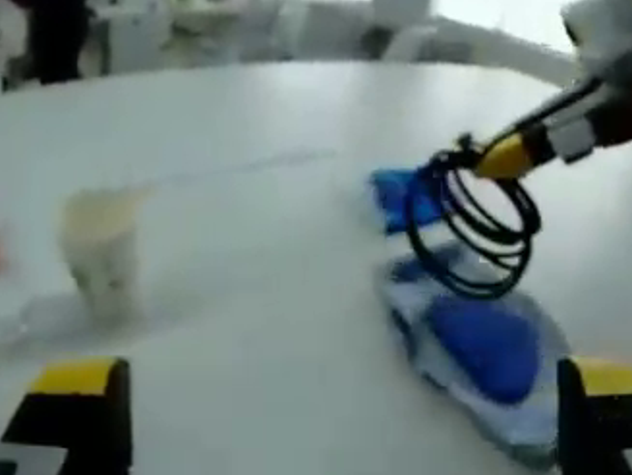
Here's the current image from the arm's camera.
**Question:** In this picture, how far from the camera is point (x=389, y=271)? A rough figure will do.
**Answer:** It's 340 mm away.

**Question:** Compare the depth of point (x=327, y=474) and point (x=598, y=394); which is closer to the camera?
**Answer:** Should be point (x=598, y=394).

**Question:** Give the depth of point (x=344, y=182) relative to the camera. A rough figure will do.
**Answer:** 514 mm, roughly.

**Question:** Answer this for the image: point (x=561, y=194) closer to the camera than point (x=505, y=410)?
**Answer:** no

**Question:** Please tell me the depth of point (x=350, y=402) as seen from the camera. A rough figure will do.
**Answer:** Roughly 253 mm.

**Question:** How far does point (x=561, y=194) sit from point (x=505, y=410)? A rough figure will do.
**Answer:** I'd say 450 mm.

